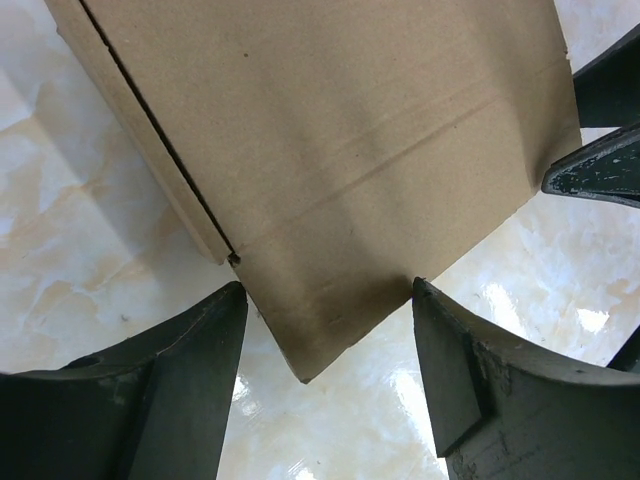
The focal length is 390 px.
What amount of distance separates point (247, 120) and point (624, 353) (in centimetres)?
33.9

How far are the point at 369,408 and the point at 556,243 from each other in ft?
0.55

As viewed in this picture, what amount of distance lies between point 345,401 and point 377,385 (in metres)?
0.02

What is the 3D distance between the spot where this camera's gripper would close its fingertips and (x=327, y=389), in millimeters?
68

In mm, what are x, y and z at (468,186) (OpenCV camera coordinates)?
(58, -22, 157)

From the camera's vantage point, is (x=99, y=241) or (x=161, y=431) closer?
(x=161, y=431)

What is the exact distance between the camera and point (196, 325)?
0.322 ft

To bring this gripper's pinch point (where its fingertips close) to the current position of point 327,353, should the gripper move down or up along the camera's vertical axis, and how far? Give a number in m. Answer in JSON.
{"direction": "down", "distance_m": 0.020}

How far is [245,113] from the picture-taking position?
11.6 centimetres

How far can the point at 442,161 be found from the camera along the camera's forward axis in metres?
0.15

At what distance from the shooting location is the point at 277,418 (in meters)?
0.18

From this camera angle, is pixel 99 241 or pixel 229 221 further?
pixel 99 241

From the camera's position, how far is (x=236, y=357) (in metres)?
0.13

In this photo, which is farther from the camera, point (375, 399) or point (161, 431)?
point (375, 399)

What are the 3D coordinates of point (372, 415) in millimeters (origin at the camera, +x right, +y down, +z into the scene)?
(25, 91, 203)

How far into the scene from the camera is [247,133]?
11.7 cm

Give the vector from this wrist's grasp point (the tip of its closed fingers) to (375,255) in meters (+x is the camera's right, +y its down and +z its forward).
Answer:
(0.017, -0.014, -0.010)

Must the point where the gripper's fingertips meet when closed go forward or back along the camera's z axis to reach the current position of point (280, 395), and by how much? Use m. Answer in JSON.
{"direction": "forward", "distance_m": 0.031}

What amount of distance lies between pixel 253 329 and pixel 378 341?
0.07 metres

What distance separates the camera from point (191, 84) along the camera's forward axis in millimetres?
110

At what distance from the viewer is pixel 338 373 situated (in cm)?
19.3

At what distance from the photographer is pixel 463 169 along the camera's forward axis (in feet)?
0.51

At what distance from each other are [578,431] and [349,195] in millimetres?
93

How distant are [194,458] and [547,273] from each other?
245 millimetres

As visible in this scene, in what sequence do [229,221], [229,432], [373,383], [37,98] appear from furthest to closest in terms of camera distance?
[373,383] → [229,432] → [37,98] → [229,221]

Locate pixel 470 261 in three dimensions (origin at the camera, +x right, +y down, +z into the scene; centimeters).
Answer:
(8.5, 1.2, 22.8)

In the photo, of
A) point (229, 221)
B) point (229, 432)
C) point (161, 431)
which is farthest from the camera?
point (229, 432)
